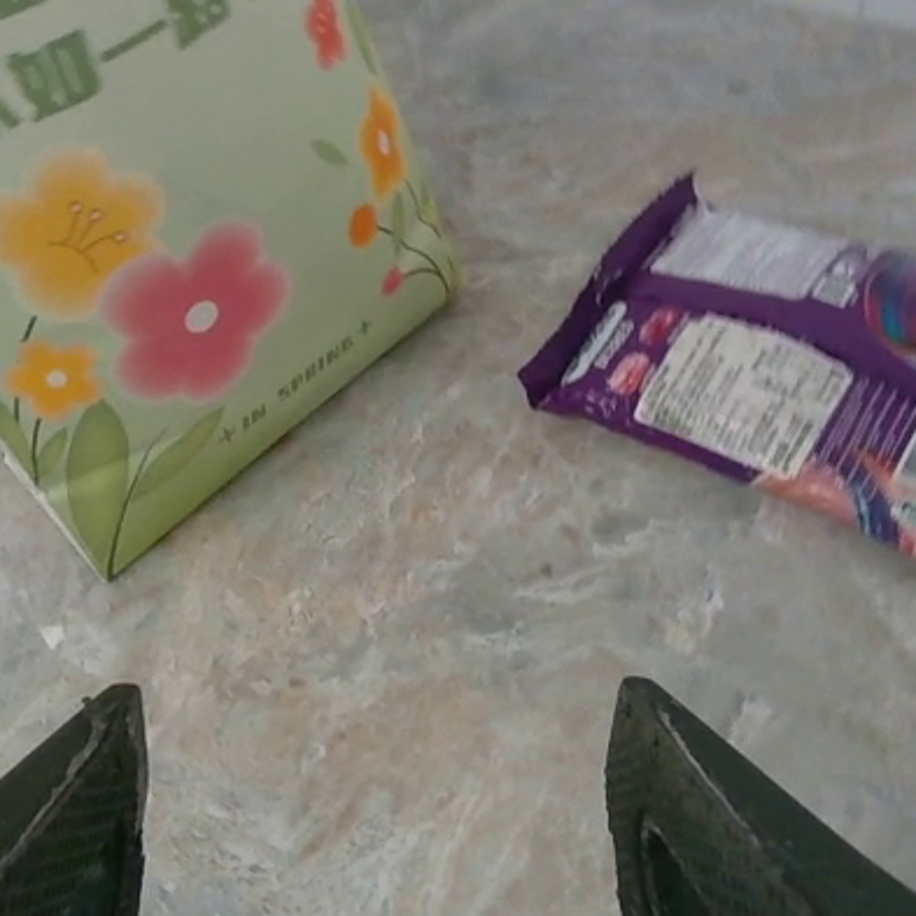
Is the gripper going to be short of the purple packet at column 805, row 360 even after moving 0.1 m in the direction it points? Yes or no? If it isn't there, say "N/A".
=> Yes
